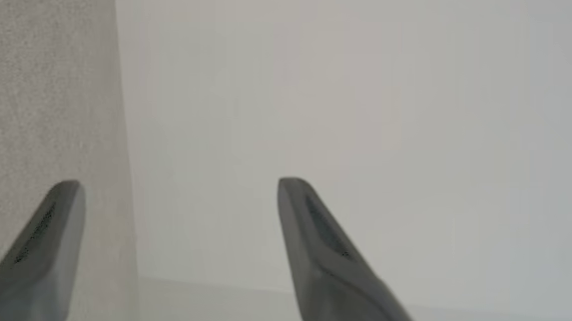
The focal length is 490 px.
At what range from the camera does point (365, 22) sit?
54.8cm

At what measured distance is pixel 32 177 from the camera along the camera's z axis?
24.4 centimetres

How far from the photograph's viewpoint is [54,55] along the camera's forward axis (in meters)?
0.269

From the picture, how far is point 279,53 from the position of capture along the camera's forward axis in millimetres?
568

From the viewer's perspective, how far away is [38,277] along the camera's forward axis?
0.238ft

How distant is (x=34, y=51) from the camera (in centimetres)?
24.0
